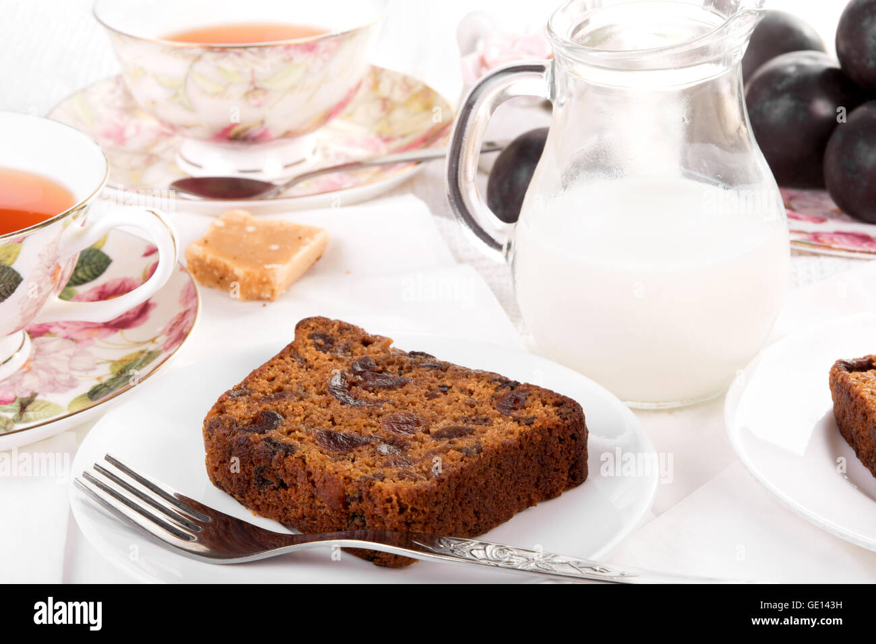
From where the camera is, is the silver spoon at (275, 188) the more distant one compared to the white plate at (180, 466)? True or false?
True
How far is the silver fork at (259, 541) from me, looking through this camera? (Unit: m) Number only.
0.340
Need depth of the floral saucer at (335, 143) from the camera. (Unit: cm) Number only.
57.9
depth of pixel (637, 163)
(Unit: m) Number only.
0.393
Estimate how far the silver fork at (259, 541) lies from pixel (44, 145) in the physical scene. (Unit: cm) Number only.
15.7
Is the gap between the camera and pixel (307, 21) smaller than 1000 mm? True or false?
True
